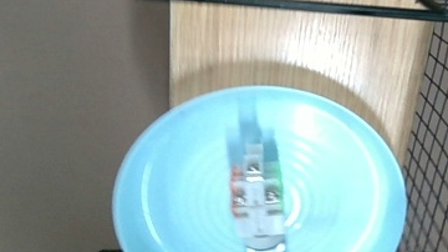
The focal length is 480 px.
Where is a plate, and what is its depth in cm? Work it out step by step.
Pixel: (188, 222)
Edges: (113, 206), (405, 206)
Size in pixels = 405 - 113 = 292 px
Real size: about 18.3 cm
Distance from the camera = focal length * real size / size in pixels = 480 * 18.3 / 292 = 30.1 cm
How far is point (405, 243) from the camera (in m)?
0.345
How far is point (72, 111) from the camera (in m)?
0.458
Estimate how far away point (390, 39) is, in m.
0.287
